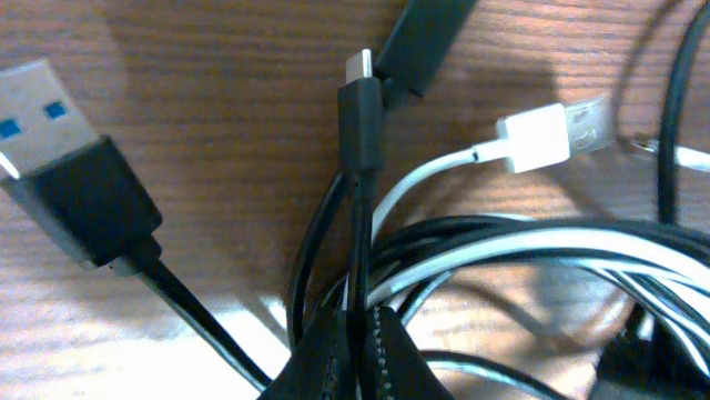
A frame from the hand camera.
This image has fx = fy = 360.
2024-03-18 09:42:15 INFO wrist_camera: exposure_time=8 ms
Query: In terms of depth, which comes first from the camera: the point at (679,163) or the spot @ (549,132)?
Result: the spot @ (549,132)
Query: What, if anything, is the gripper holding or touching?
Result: The gripper appears to be holding or touching a black cable at the bottom of the view.
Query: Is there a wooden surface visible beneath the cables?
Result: Yes, a brown wooden surface is visible beneath the cables.
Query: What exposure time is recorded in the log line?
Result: The recorded exposure time is 8 ms.
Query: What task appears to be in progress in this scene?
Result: The task appears to involve handling or sorting a group of tangled cables.
Query: distance the spot @ (361,106) and the spot @ (549,132)
[inches] No need to be exact.
Result: 2 inches
Query: Please verify whether the lens is less than 1 inch from the spot @ (361,106).
Result: no
